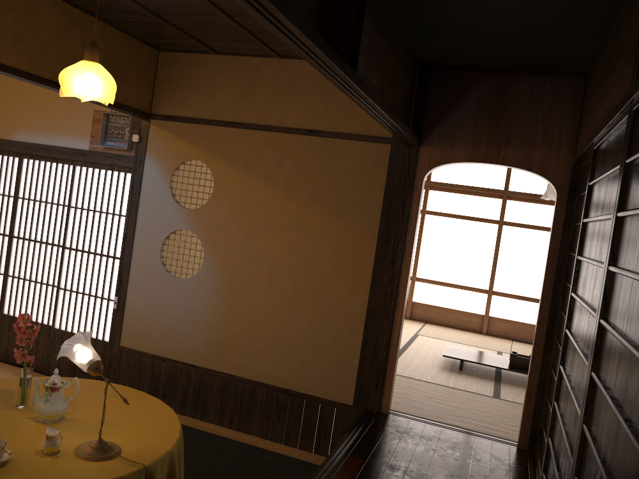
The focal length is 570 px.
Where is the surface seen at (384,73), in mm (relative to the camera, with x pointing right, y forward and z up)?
(377, 3248, 961)

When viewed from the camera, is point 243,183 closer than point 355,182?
No

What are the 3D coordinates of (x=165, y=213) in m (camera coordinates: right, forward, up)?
(-1.32, 4.85, 0.22)

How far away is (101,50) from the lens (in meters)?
4.22

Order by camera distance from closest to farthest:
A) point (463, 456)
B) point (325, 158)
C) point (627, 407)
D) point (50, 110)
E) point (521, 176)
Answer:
point (627, 407) < point (463, 456) < point (325, 158) < point (50, 110) < point (521, 176)

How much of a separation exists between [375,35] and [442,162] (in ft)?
4.62

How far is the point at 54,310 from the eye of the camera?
207 inches

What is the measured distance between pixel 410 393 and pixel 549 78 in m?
2.73

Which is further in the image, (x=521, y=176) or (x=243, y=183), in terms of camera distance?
(x=521, y=176)

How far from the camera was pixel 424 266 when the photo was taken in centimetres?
1234

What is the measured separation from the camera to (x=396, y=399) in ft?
15.2

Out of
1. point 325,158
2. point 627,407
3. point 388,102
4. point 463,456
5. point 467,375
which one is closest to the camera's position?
point 627,407

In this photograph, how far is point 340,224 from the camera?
435cm

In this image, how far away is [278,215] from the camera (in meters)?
4.52

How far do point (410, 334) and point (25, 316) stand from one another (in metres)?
5.23

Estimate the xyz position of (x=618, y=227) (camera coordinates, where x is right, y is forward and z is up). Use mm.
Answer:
(1064, 2008, 43)

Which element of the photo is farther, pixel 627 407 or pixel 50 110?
pixel 50 110

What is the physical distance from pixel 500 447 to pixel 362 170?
7.19 ft

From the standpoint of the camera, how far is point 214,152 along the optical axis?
4696 mm

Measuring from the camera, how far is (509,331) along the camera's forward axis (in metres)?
7.98

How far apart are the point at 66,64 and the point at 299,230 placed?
2.05 m

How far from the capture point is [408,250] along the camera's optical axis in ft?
13.7

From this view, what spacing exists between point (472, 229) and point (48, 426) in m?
10.5
